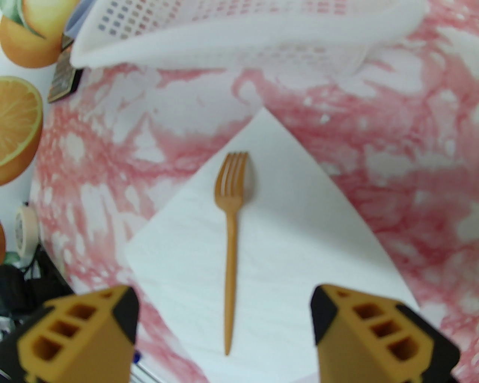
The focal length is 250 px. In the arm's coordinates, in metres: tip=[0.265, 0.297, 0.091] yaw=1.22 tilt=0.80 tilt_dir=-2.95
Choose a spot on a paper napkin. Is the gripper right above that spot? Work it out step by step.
Paper napkin: at (299, 243)
Where the gripper would land: (287, 268)
Gap right in the image ≈ 0.009 m
Gap up in the image ≈ 0.019 m
Image right, in the arm's axes = (cos(yaw), sin(yaw)) = (cos(1.22), sin(1.22)) = (0.344, 0.939)
Image up, in the arm's axes = (-sin(yaw), cos(yaw)) = (-0.939, 0.344)
Move = gap right × image right + gap up × image up = 0.009 × (0.344, 0.939) + 0.019 × (-0.939, 0.344) = (-0.015, 0.015) m
Goal = tip + move = (0.265, 0.297) + (-0.015, 0.015) = (0.250, 0.312) m
Distance to move = √((-0.015)² + 0.015²) = 0.021 m
Lined up (within 0.02 m)? 0.021 ≥ 0.02, so no
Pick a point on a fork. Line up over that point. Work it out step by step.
Fork: at (230, 240)
Where the gripper would land: (287, 268)
Gap right in the image ≈ -0.043 m
Gap up in the image ≈ 0.022 m
Image right, in the arm's axes = (cos(yaw), sin(yaw)) = (cos(1.22), sin(1.22)) = (0.344, 0.939)
Image up, in the arm's axes = (-sin(yaw), cos(yaw)) = (-0.939, 0.344)
Move = gap right × image right + gap up × image up = -0.043 × (0.344, 0.939) + 0.022 × (-0.939, 0.344) = (-0.035, -0.033) m
Goal = tip + move = (0.265, 0.297) + (-0.035, -0.033) = (0.230, 0.264) m
Distance to move = √((-0.035)² + (-0.033)²) = 0.048 m
Lined up before the move (within 0.02 m)? 0.048 ≥ 0.02, so no
